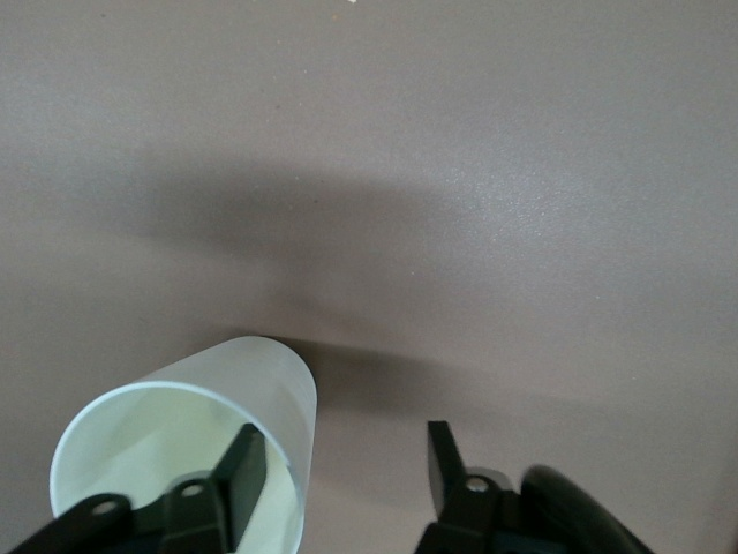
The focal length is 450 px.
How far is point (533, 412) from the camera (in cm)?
20.0
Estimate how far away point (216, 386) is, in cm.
12.6
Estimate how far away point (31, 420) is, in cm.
21.5
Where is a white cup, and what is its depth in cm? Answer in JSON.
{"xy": [163, 427], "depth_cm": 18.1}
